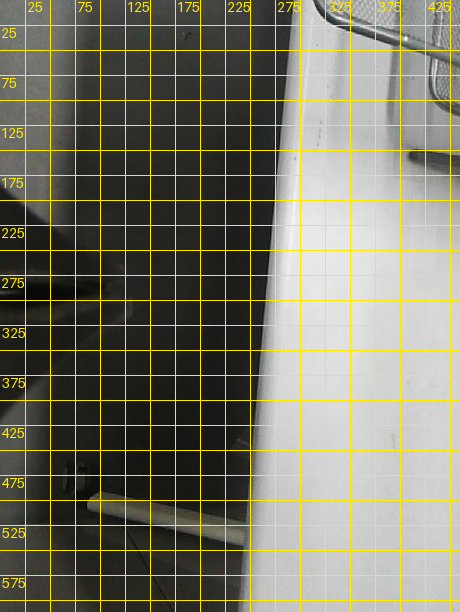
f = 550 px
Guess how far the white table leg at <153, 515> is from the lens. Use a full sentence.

The estimated depth of the white table leg at <153, 515> from the camera is 37.1 in.

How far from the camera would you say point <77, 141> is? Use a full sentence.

From the look of it, point <77, 141> is 41.9 in from the camera.

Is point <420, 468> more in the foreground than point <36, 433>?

yes

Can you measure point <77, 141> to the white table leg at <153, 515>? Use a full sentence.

Measured point to point, point <77, 141> and the white table leg at <153, 515> are 27.7 in apart.

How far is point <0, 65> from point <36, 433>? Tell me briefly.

Point <0, 65> and point <36, 433> are 27.0 in apart.

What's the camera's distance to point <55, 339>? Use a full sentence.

In this image, the depth of point <55, 339> is roughly 3.3 in.

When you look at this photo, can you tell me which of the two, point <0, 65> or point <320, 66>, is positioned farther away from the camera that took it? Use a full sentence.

Given point <0, 65> and point <320, 66>, the farther one from the lens is point <0, 65>.

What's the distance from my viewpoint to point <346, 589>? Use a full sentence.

Relative to the camera, point <346, 589> sits at a depth of 18.3 in.

